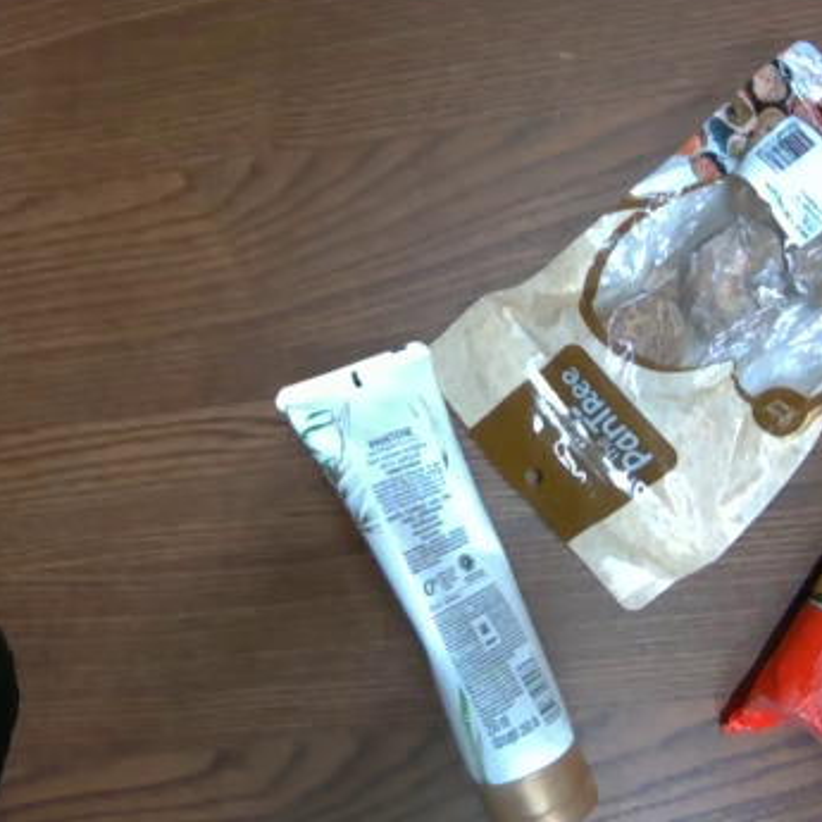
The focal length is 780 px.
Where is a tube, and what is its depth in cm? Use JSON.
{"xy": [368, 415], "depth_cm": 34.5}
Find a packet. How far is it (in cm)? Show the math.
Position in the image: (649, 377)
Opposite edges: (618, 209), (814, 440)
Size in pixels = √((814 − 618)² + (440 − 209)²) = 303 px
True size ≈ 13.3 cm
Depth = focal length × true size / size in pixels = 780 × 13.3 / 303 = 34.2 cm
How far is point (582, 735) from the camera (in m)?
0.352
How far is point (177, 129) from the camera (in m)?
0.399
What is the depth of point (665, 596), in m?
0.355
